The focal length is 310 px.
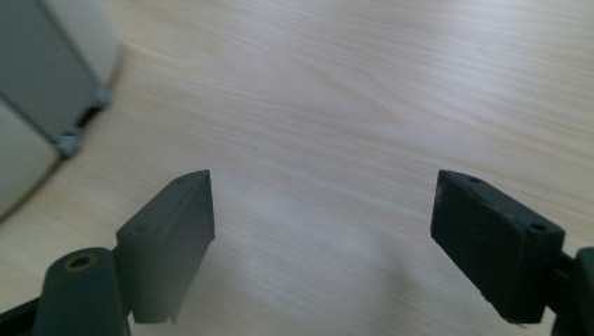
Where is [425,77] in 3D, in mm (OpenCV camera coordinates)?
(73, -51, 173)

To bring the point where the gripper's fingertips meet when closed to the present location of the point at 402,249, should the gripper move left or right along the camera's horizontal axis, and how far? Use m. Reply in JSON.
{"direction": "right", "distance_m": 0.036}

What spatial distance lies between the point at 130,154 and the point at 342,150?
4.01 inches

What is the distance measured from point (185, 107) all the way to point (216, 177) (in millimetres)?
47

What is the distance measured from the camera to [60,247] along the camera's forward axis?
0.401 ft

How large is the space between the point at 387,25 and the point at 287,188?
131 millimetres

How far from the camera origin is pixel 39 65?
0.121 meters

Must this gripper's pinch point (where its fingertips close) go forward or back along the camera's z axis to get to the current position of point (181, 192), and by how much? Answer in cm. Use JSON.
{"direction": "back", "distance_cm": 3.2}

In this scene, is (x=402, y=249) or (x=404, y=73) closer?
(x=402, y=249)

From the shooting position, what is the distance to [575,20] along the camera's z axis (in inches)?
7.95

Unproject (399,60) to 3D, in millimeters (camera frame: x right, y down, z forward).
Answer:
(61, -63, 180)

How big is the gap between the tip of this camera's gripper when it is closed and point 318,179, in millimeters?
30

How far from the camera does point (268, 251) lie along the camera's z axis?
0.411 ft

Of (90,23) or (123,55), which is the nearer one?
(90,23)

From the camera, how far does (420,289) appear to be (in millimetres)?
120

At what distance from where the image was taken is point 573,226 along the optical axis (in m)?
0.131

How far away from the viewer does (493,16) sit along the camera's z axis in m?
0.203

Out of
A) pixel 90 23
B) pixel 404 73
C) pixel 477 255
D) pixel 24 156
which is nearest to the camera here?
pixel 477 255

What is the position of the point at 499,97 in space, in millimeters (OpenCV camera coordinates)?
(112, -39, 167)

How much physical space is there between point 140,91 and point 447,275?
0.174 meters

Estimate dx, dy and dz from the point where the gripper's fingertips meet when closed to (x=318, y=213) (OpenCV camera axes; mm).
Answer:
(1, 14, 22)

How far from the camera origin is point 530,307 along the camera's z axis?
6.7cm

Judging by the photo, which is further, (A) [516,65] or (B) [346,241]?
(A) [516,65]

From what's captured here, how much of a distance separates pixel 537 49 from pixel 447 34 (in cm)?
5.4

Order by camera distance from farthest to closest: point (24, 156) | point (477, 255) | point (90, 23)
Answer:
point (90, 23)
point (24, 156)
point (477, 255)

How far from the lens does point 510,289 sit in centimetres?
6.7

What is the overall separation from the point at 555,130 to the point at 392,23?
4.37 inches
